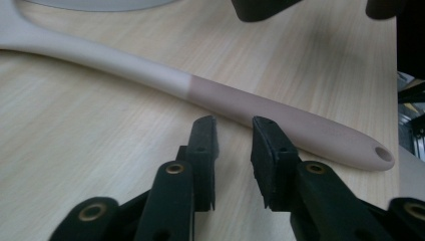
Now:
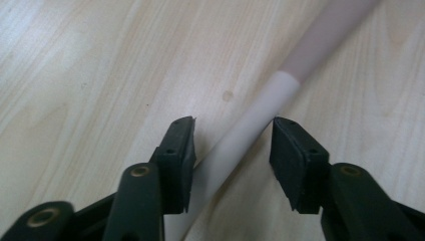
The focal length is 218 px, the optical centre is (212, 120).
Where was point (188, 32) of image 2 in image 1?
[52, 126]
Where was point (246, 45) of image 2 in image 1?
[119, 158]
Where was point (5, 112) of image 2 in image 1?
out of view
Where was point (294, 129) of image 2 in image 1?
on the gripper
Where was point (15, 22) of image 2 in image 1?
out of view
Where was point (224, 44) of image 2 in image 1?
[91, 151]
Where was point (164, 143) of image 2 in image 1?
on the gripper
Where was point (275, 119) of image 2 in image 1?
on the gripper
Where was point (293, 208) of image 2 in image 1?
on the gripper
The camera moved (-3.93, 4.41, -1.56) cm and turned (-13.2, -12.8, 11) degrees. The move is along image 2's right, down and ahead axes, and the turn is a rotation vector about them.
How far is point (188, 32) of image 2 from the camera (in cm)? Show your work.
In image 1: (52, 126)
Lens distortion: small
Without the rotation = (52, 126) rotated by (13.2, 12.8, -11) degrees = (116, 101)
Shift in x = 116 - 188 = -72 px
Pixels from centre = 116 - 212 = -96 px
Depth = (focal length × move right - pixels from centre × move ahead) / shift = (218 × (-3.93) - (-96) × (-1.56)) / (-72) = (-856.74 - 149.76) / (-72) = -1006.5 / (-72) = 14.0 cm
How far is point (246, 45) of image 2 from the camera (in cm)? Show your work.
In image 1: (119, 158)
Lens distortion: small
Without the rotation = (119, 158) rotated by (13.2, 12.8, -11) degrees = (177, 118)
Shift in y = 118 - 45 = 73 px
Pixels from centre = 118 - 120 = -2 px
Depth = (focal length × move down - pixels from centre × move ahead) / shift = (218 × 4.41 - (-2) × (-1.56)) / 73 = (961.38 - 3.12) / 73 = 958.26 / 73 = 13.1 cm
